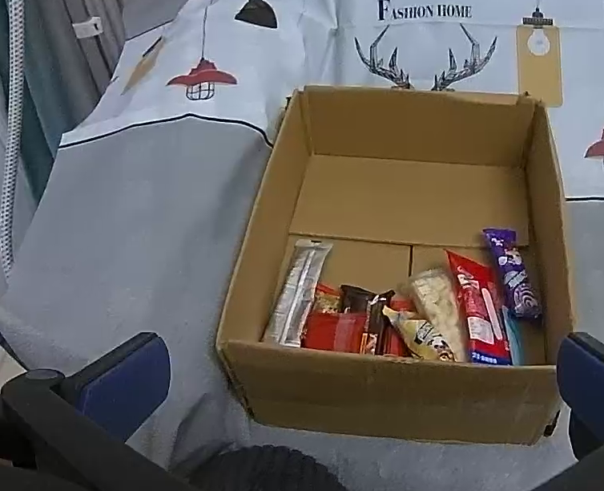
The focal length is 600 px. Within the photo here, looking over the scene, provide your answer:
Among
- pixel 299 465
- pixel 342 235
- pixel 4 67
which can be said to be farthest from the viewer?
pixel 4 67

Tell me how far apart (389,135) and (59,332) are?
17.12 inches

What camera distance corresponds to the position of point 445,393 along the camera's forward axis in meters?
0.462

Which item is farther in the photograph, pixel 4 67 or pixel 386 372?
pixel 4 67

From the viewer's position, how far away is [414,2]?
732 mm

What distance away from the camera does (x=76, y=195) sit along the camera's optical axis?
1.828 ft

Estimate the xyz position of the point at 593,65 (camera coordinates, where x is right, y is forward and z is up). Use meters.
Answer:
(0.381, 0.700, 0.235)

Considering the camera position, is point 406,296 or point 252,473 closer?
point 252,473

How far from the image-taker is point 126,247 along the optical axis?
503mm

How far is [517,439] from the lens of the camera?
1.638 ft

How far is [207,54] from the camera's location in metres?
0.685

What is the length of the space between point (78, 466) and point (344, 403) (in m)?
0.450

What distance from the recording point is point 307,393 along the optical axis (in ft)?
1.645

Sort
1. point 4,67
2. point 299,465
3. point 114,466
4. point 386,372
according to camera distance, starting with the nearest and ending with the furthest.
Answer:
point 114,466
point 386,372
point 299,465
point 4,67

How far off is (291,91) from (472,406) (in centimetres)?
42.1

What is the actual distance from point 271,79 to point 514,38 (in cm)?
32.1

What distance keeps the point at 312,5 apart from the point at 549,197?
0.425m

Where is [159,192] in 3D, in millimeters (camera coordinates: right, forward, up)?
(-133, 546, 48)

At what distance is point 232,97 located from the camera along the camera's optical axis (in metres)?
0.639

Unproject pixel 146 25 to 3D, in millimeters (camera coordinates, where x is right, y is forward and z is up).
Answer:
(-244, 855, 329)

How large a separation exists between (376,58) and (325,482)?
521 millimetres

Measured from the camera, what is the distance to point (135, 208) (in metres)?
0.535

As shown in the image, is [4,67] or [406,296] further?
[4,67]
